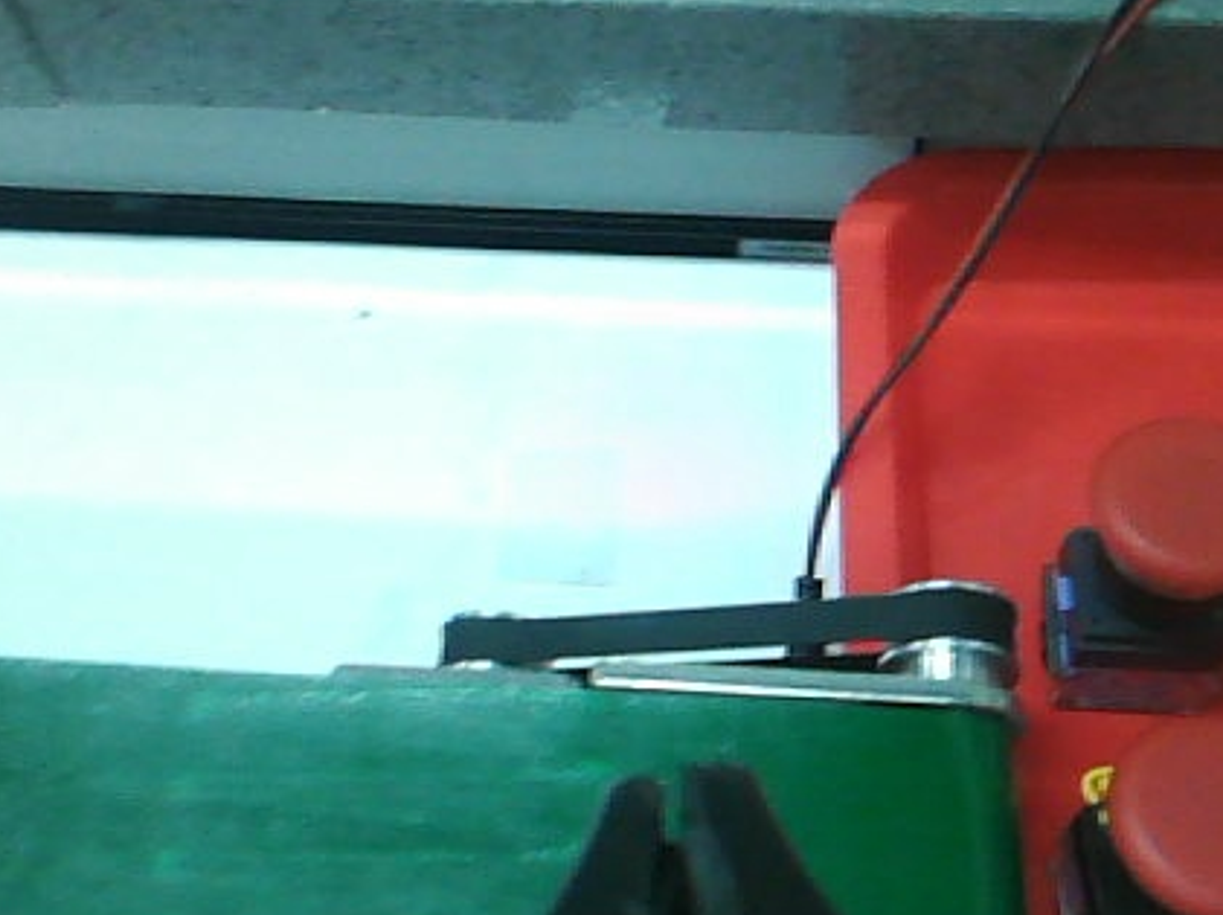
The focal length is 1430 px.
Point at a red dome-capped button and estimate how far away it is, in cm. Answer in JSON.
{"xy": [1192, 501], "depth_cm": 27.0}
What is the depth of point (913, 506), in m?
0.34
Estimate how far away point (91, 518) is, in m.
0.37
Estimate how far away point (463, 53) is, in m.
0.34
